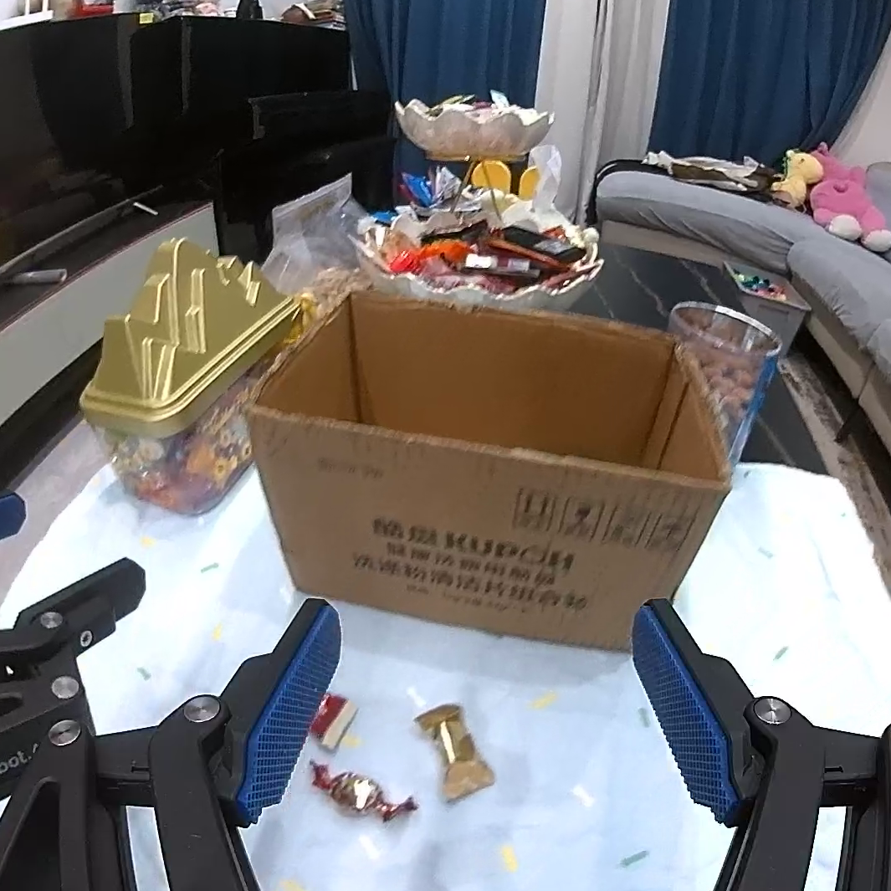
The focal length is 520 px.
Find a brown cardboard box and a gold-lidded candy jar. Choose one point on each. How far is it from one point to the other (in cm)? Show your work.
Brown cardboard box: at (504, 473), depth ≈ 22.3 cm
Gold-lidded candy jar: at (183, 363), depth ≈ 32.5 cm
Difference in the image plane ≈ 24.2 cm
Depth difference = 32.5 - 22.3 = 10.2 cm
Straight-line distance = √(difference in the image plane² + depth difference²) = √(24.2² + 10.2²) = 26.3 cm
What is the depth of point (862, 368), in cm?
110.1
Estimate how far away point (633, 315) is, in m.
0.717
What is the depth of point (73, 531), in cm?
33.6
